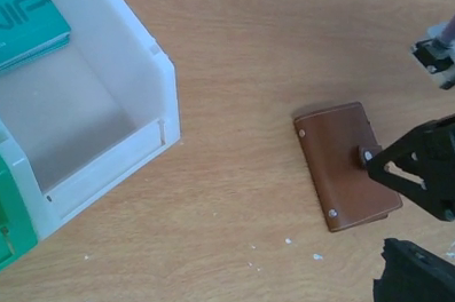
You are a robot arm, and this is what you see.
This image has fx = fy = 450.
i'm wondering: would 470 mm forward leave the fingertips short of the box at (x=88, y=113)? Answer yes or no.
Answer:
No
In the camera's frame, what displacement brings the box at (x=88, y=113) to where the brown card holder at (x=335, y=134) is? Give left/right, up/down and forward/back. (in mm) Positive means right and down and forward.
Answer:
213, 20, 67
